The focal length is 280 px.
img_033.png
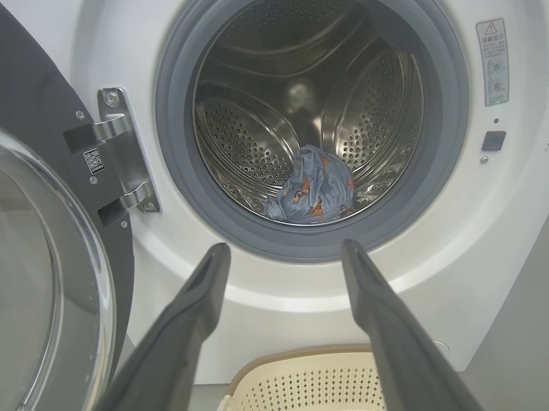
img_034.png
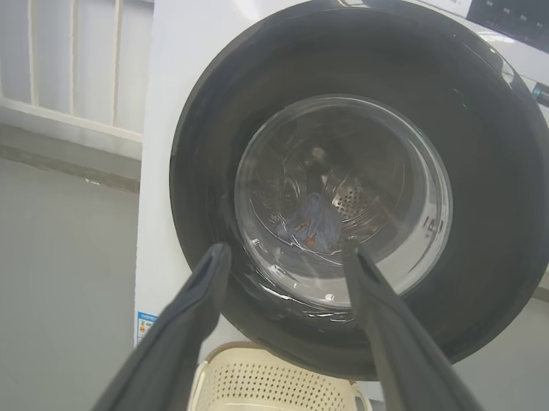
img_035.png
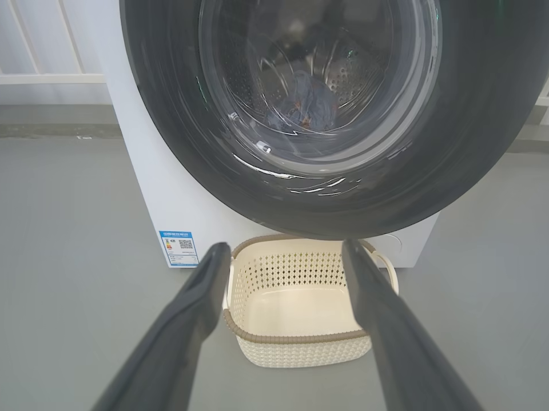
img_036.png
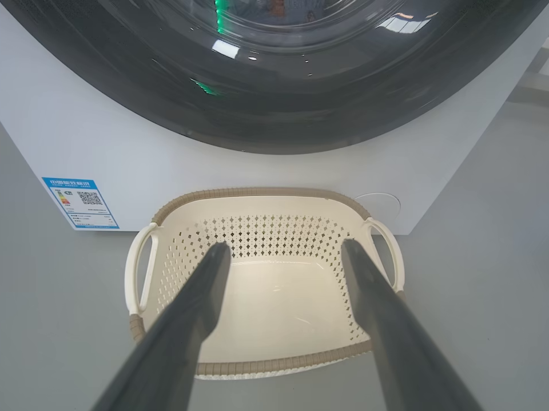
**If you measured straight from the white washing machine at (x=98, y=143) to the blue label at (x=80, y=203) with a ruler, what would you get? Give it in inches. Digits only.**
4.8

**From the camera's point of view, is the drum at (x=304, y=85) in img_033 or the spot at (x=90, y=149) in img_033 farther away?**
drum at (x=304, y=85) in img_033

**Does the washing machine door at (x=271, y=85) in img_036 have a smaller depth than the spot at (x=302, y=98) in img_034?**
yes

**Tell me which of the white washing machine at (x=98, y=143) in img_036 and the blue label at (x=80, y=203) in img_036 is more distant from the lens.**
blue label

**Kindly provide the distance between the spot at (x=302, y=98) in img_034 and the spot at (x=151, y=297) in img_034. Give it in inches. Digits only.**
16.9

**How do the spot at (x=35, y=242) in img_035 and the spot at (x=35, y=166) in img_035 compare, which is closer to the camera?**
spot at (x=35, y=242) in img_035

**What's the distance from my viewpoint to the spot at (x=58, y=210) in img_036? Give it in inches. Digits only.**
19.0

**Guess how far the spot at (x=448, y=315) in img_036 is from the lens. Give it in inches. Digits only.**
16.3

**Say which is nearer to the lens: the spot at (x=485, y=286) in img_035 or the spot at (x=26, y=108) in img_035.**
spot at (x=485, y=286) in img_035

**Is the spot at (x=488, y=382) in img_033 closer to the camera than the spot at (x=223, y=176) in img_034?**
no

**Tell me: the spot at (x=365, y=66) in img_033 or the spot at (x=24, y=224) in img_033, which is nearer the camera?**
spot at (x=24, y=224) in img_033

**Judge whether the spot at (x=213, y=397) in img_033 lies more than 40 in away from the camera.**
no

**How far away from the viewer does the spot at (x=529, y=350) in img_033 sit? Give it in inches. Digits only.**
19.7

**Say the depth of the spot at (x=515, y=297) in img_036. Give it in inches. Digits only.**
17.4

